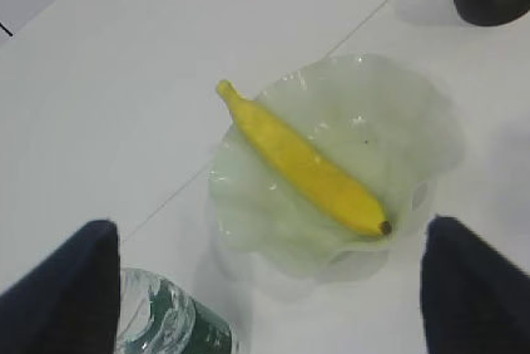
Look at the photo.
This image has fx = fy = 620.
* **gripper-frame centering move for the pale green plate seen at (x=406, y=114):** 13 cm right, 13 cm down
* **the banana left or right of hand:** Right
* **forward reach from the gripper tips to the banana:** 40 cm
